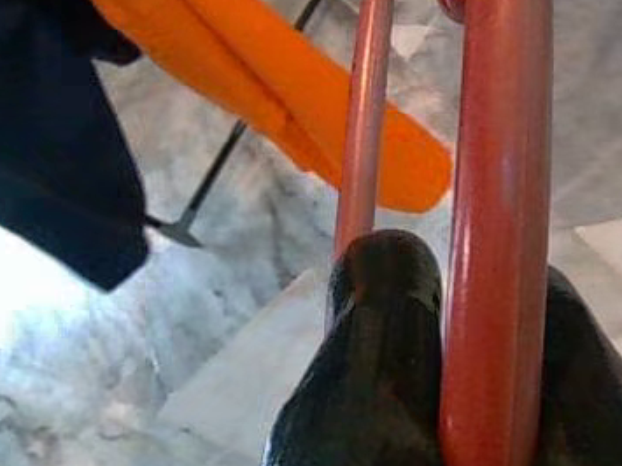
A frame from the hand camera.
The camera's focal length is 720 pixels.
Which object has the greater depth, pixel (382, 407) or pixel (135, 367)?
Pixel (135, 367).
the depth at pixel (544, 90)? Measure in centimeters.
About 6.5cm.
Pixel (298, 282) and pixel (28, 349): which one is nearer to the camera?
Pixel (298, 282).
Less than 38cm between the lens and pixel (79, 240)?
Nope.
please estimate depth for pixel (515, 244)
Measure in centimeters.
About 6.1cm.
